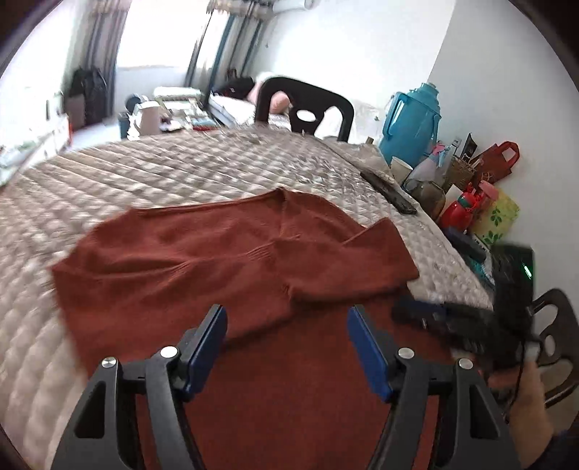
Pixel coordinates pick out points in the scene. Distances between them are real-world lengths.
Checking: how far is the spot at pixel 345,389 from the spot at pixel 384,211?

0.354 m.

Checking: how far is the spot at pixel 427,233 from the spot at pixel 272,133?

0.463 m.

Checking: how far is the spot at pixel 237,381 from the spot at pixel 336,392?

0.073 m.

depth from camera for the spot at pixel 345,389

0.143 m.

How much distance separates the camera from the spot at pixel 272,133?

0.551 m.

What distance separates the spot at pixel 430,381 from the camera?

0.057 m.

